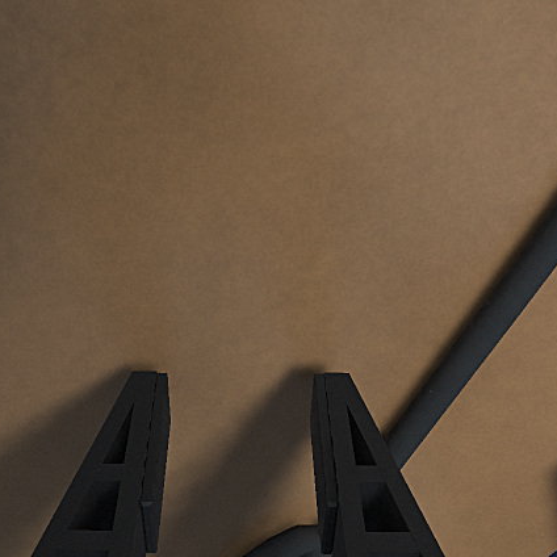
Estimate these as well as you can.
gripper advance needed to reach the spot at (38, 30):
0.3 in
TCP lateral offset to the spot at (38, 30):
left 1.1 in
